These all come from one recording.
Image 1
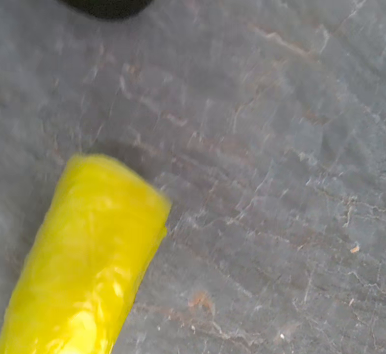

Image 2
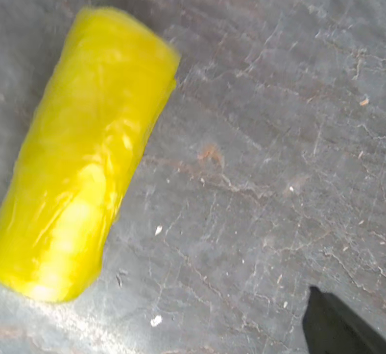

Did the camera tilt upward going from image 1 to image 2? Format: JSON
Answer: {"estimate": "no"}
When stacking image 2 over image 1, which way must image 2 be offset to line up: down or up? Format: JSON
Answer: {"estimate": "down"}
